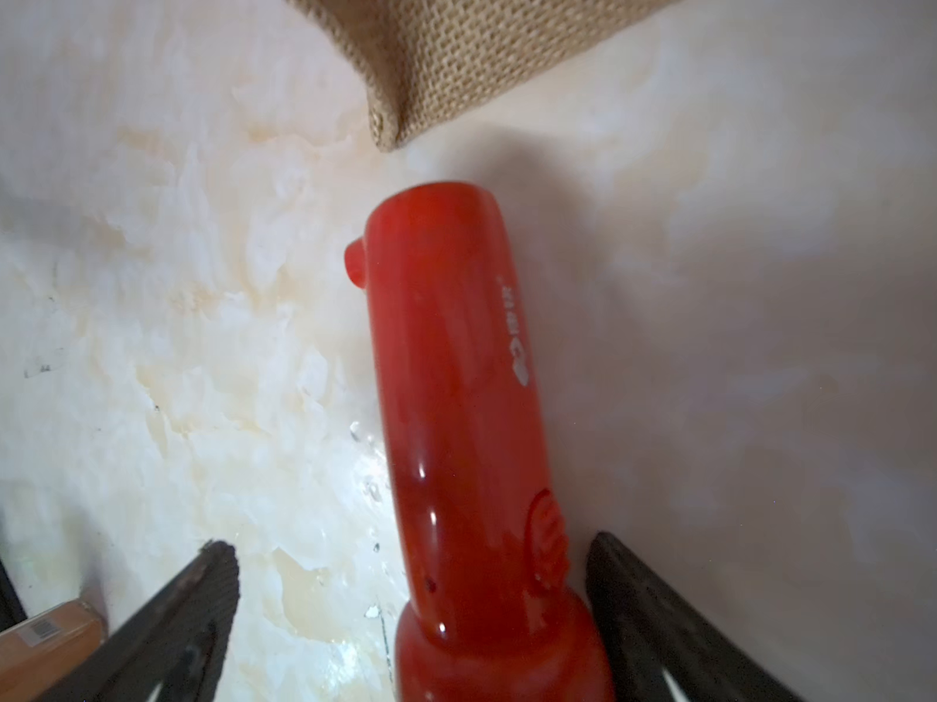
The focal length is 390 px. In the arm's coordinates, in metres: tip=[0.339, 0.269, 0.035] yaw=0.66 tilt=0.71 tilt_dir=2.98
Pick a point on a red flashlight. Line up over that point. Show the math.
Red flashlight: pixel (461, 425)
Where the gripper would land: (414, 561)
Offset right in the image ≈ 0.017 m
Offset up in the image ≈ 0.034 m
Image right, in the arm's axes = (cos(yaw), sin(yaw)) = (cos(0.66), sin(0.66)) = (0.790, 0.613)
Image up, in the arm's axes = (-sin(yaw), cos(yaw)) = (-0.613, 0.790)
Move = offset right * image right + offset up * image up = 0.017 * (0.790, 0.613) + 0.034 * (-0.613, 0.790) = (-0.007, 0.037) m
Target = tip + move = (0.339, 0.269) + (-0.007, 0.037) = (0.332, 0.306) m
Distance to move = sqrt((-0.007)^2 + 0.037^2) = 0.038 m
Lined up before moving (within 0.02 m)? 0.038 >= 0.02, so no
